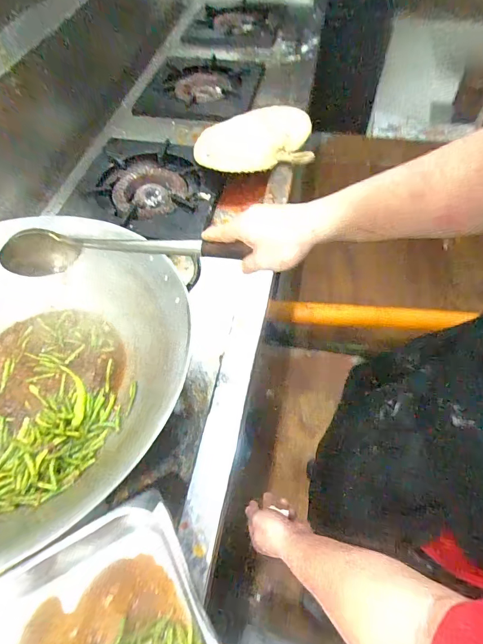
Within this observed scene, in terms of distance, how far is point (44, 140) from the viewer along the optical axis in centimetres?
112.1

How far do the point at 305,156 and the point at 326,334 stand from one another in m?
0.773

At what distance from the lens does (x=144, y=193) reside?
38.99 inches

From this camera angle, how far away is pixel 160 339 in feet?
1.913

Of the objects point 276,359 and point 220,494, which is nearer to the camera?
point 220,494

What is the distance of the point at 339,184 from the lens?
100.6 centimetres

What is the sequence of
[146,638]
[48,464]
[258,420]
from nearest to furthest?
[146,638]
[48,464]
[258,420]

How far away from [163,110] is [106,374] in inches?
37.52

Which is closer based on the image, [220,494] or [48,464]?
[48,464]

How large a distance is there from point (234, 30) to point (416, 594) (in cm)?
183.8

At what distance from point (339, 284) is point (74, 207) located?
1.427m

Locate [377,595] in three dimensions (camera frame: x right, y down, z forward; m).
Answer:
(0.127, 0.255, 0.338)

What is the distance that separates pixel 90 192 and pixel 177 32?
40.39 inches

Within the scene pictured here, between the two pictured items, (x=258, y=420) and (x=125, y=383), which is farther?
(x=258, y=420)

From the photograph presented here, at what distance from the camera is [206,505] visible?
575 mm

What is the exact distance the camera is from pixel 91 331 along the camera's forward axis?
68.3 centimetres

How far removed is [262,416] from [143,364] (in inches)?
33.68

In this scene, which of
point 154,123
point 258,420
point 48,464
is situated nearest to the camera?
point 48,464

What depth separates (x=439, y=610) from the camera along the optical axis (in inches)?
11.45

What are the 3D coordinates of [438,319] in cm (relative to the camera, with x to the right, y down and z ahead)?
(72.6, -1.0, 133.4)

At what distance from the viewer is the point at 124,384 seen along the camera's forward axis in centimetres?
60.5

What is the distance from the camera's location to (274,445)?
1.314 metres

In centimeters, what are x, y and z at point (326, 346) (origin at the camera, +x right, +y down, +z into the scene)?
(36.2, 10.4, 153.7)
